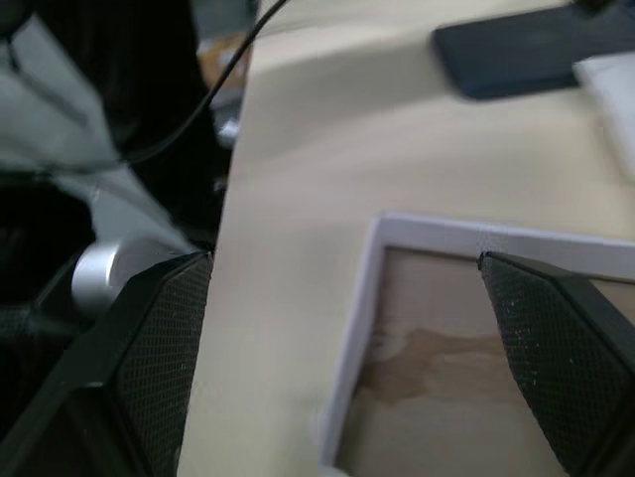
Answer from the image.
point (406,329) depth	0.148m
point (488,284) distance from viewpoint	0.100m
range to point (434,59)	0.269m
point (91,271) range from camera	0.301m
